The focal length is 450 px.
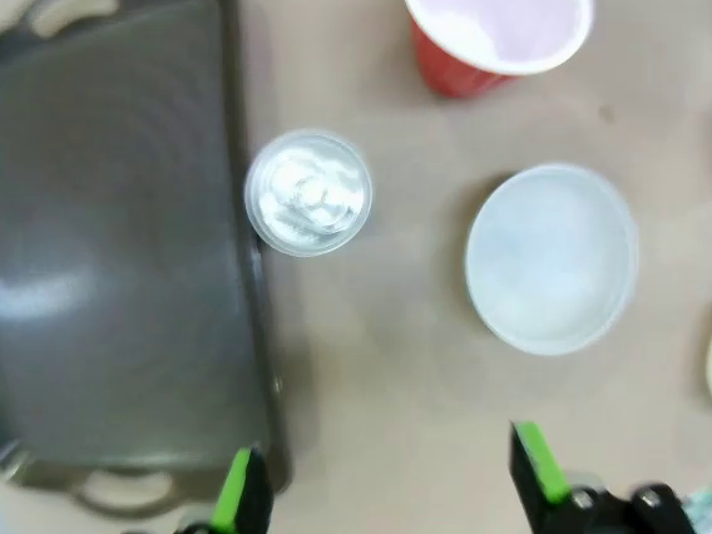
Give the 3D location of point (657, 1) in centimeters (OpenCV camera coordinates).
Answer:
(25.6, -22.8, 27.9)

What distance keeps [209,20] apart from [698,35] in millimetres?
407

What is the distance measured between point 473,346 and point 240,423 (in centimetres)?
17.2

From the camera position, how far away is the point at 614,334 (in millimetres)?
302

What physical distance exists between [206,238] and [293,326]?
0.083 meters

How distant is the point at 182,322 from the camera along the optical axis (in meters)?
0.297

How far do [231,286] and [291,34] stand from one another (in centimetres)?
17.8

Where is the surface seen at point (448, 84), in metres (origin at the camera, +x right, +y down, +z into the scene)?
(0.056, -0.112, 0.260)

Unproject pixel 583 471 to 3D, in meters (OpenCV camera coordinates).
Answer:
(0.184, 0.166, 0.311)

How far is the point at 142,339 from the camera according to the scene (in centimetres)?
29.8

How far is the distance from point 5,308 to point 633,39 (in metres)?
0.555

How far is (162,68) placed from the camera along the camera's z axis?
0.282 m

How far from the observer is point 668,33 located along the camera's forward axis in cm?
28.2

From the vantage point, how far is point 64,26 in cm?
27.5

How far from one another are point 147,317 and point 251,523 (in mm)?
229

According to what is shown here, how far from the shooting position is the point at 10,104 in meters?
0.283

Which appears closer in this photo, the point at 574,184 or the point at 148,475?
the point at 574,184

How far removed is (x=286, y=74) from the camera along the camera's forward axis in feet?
0.942

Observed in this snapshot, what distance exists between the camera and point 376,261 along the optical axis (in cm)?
29.8

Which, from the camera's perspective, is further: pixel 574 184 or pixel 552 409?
pixel 552 409
